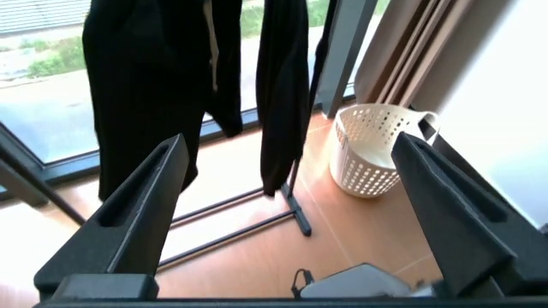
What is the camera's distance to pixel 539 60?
1011 millimetres

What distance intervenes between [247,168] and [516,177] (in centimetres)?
128.4

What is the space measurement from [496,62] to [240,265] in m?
1.373

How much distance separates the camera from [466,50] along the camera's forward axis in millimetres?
1193

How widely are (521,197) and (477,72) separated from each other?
624mm

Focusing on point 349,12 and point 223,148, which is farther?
point 223,148

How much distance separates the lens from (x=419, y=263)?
1.218 m

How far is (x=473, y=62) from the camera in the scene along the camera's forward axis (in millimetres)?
1195

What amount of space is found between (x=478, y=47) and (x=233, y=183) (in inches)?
49.63

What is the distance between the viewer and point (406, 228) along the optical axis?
1320mm

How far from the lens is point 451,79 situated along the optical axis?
1.300 meters

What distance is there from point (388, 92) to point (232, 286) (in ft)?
3.816

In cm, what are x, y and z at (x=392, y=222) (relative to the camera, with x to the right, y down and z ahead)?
(59.4, 34.7, 133.5)

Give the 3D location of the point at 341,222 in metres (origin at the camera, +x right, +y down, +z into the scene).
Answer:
(0.337, 0.342, 1.320)

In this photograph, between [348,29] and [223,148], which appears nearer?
[348,29]

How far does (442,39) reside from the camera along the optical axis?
44.36 inches

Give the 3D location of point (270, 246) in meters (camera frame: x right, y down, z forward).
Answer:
(-0.006, 0.424, 1.225)

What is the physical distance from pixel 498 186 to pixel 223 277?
1.389 m

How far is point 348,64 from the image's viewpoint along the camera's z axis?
120.6 centimetres

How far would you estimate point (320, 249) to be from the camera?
1231 mm
